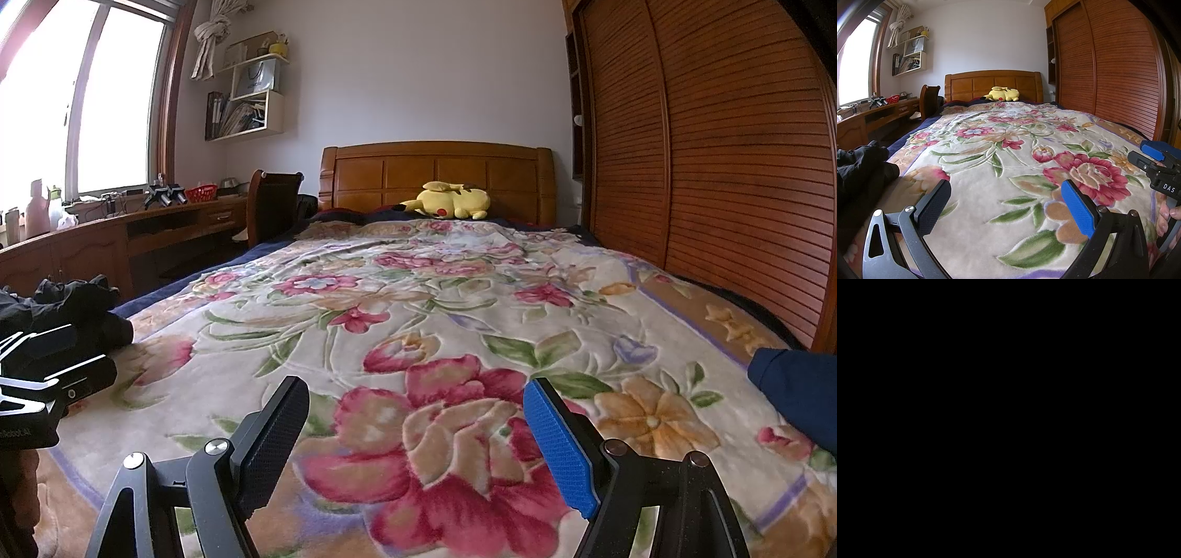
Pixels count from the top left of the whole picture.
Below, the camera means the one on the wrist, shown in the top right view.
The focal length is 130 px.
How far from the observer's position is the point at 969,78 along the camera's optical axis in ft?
5.313

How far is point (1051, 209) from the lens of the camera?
0.741 feet

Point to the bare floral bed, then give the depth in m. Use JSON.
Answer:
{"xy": [988, 155], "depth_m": 0.441}

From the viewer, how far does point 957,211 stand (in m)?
0.221

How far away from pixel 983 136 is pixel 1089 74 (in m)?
1.128

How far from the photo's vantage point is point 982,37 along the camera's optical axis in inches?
57.60

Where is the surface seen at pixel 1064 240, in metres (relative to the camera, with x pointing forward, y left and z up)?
(0.160, -0.096, -0.156)

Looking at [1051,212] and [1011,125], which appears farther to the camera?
[1011,125]

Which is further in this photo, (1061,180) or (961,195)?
(1061,180)

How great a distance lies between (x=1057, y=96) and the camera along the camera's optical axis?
5.124 ft

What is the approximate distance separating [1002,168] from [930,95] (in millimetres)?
1172

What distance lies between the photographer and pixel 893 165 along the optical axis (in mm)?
278

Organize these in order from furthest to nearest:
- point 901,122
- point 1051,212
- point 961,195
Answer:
point 901,122 > point 961,195 > point 1051,212

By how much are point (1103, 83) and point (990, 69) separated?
1.467 m

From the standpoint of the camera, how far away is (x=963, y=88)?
5.356 feet

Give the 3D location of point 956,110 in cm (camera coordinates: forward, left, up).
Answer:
(134.1, 53.8, 36.1)

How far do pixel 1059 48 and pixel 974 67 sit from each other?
1.202 meters

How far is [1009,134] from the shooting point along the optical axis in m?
0.629
